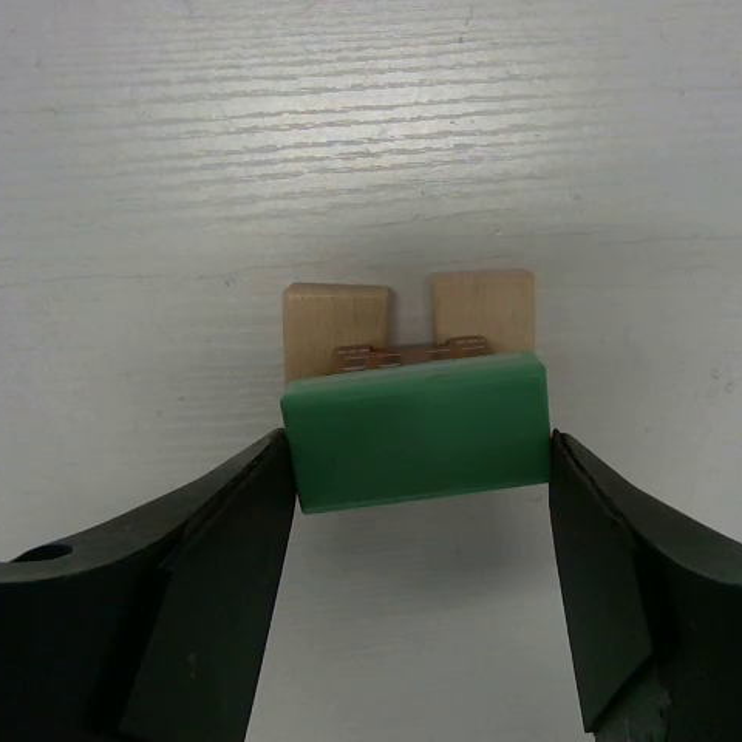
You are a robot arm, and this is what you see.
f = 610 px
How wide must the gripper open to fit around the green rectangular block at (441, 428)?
Approx. 0.031 m.

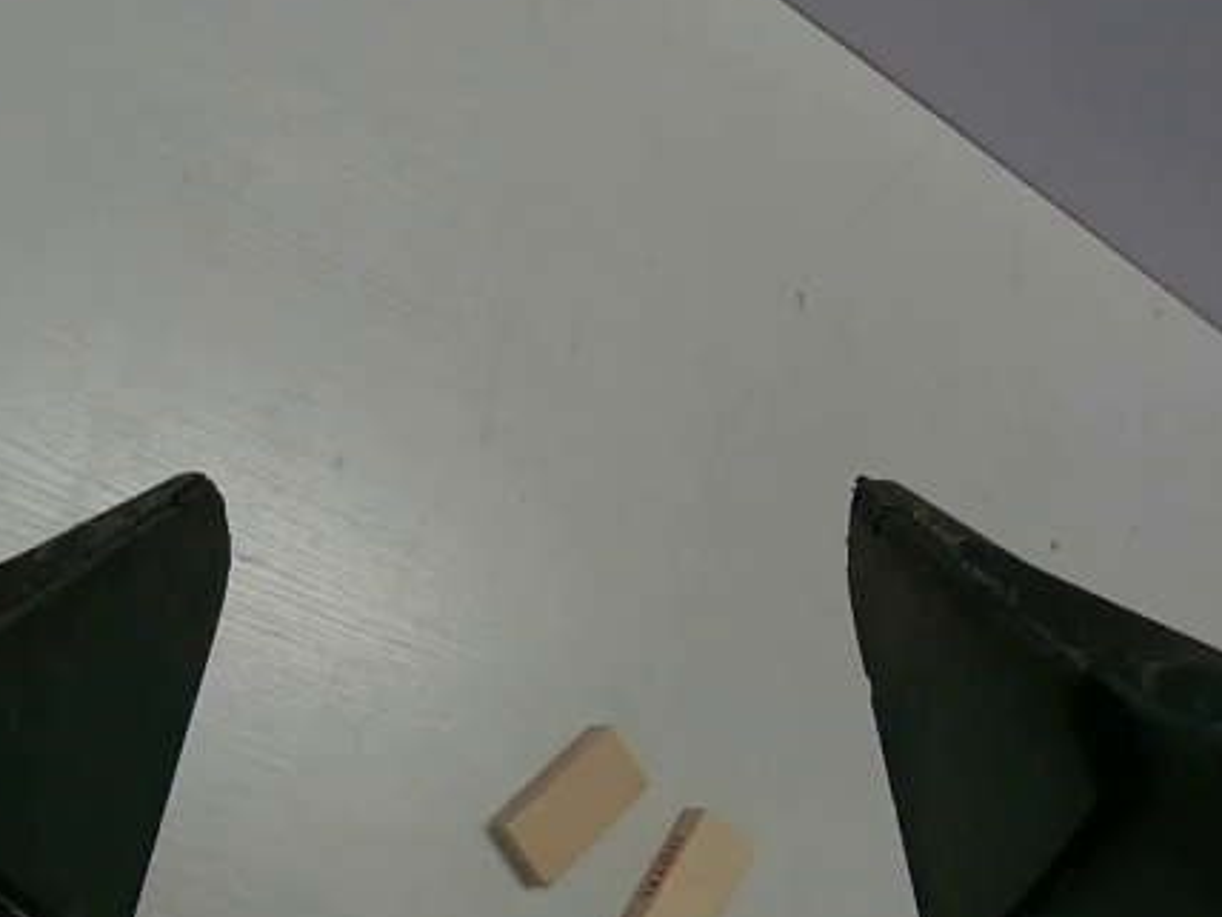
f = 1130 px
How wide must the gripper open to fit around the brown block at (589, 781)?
Approx. 0.033 m.

